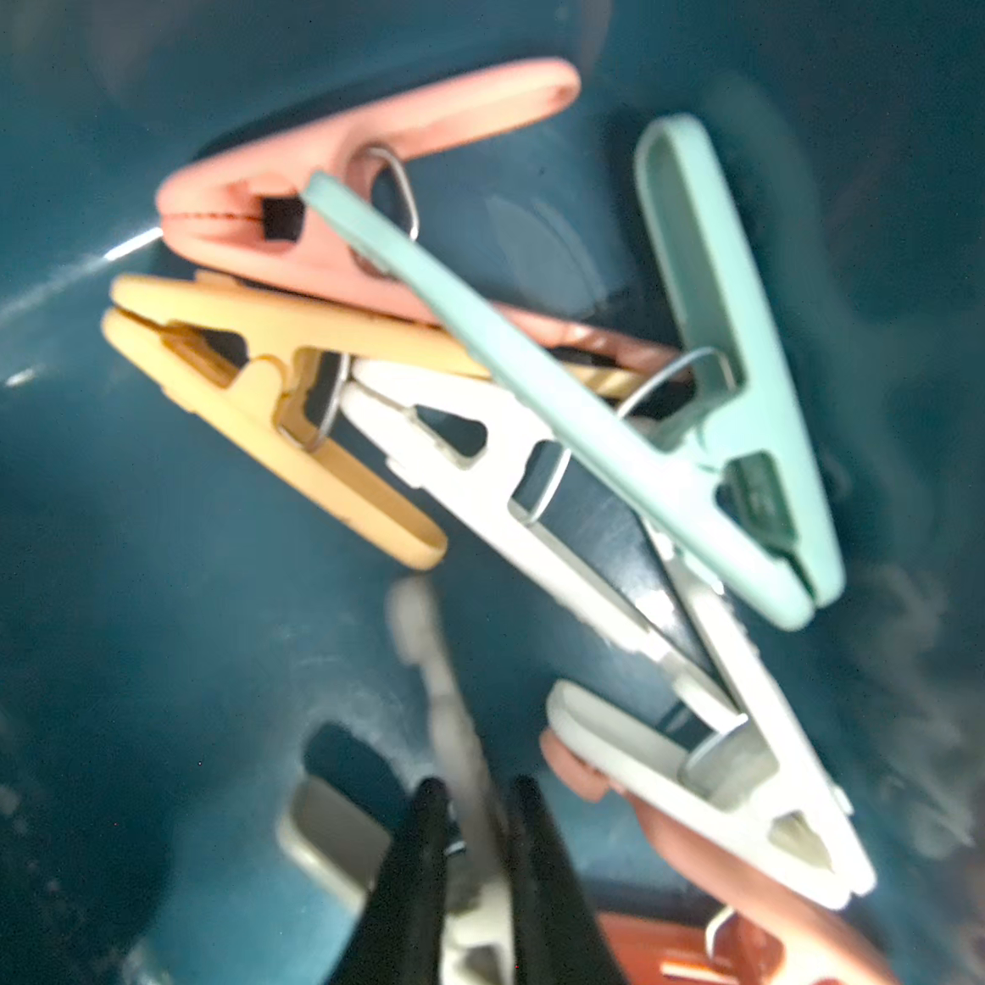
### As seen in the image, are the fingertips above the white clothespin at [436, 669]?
No.

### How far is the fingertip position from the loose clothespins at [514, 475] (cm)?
~6cm.

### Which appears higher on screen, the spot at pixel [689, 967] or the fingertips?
The fingertips.

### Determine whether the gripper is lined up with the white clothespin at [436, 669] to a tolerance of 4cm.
Yes.

